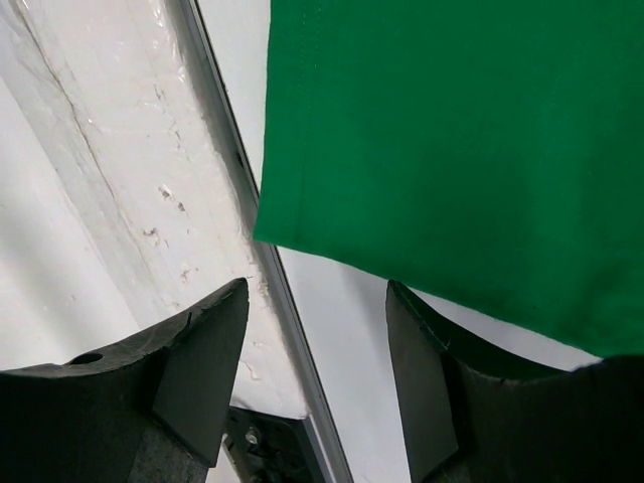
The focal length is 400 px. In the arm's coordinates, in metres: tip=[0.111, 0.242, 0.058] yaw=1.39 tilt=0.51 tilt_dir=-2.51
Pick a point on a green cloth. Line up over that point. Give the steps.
Green cloth: at (455, 141)
Spot straight below the gripper: (356, 232)
Offset right in the picture: about 0.038 m
Offset up in the picture: about 0.049 m
Picture right, in the arm's axes = (cos(yaw), sin(yaw)) = (cos(1.39), sin(1.39)) = (0.180, 0.984)
Picture up, in the arm's axes = (-sin(yaw), cos(yaw)) = (-0.984, 0.180)
Move = offset right * picture right + offset up * picture up = 0.038 * (0.180, 0.984) + 0.049 * (-0.984, 0.180) = (-0.041, 0.046) m
Target = tip + move = (0.111, 0.242) + (-0.041, 0.046) = (0.070, 0.288) m
Distance to move = sqrt((-0.041)^2 + 0.046^2) = 0.062 m
Lined up already (within 0.02 m)? 0.062 >= 0.02, so no
